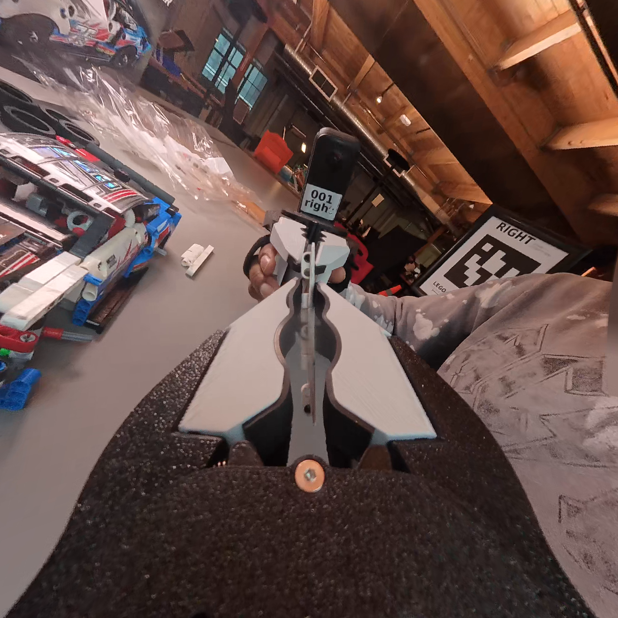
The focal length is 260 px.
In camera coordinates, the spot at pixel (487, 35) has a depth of 296 centimeters.
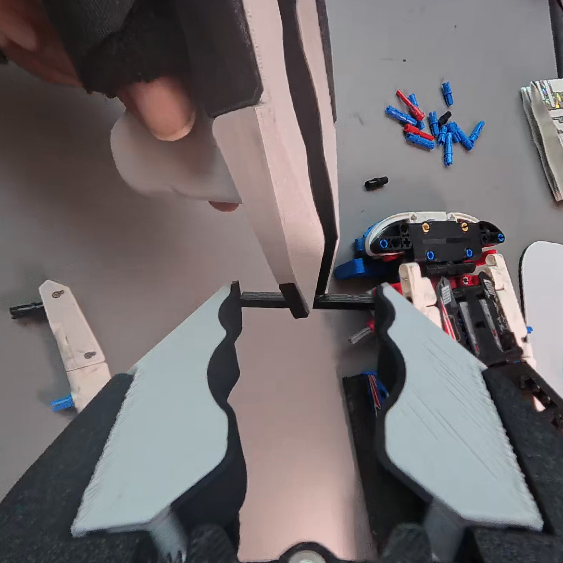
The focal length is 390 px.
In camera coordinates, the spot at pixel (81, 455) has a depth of 7 centimeters.
